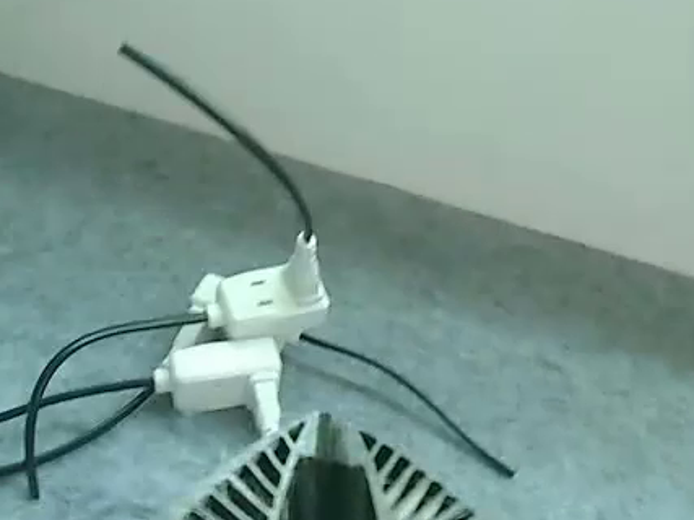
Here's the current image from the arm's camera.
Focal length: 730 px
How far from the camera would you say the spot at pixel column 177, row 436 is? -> It's about 0.327 m away.
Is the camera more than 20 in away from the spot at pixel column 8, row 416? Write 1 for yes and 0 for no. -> 0
